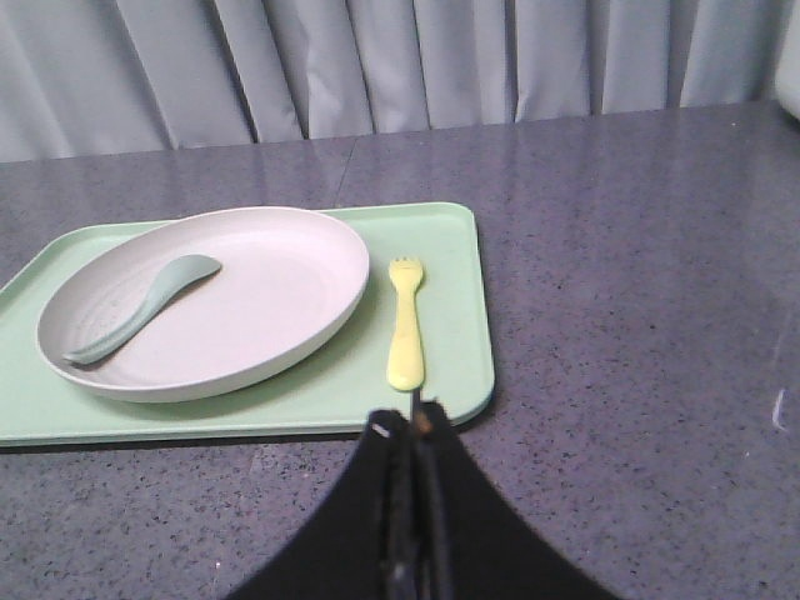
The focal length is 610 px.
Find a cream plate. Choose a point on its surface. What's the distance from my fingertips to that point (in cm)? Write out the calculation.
Where the fingertips would meet: at (411, 454), depth ≈ 11.7 cm
Cream plate: at (290, 281), depth ≈ 47.2 cm
Ahead = object depth − fingertip depth = 47.2 − 11.7 = 35.5 cm
Right of the fingertips ≈ -8.4 cm
Down from the fingertips ≈ -3.5 cm
Total distance = √(ahead² + right² + down²) = √(35.5² + (-8.4)² + (-3.5)²) = 36.6 cm
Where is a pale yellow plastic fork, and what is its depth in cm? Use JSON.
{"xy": [406, 363], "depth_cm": 37.7}
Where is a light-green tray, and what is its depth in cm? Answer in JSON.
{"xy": [329, 393], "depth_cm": 36.8}
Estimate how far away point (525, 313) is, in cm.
41.8
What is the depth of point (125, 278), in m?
0.489
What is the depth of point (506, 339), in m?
0.397
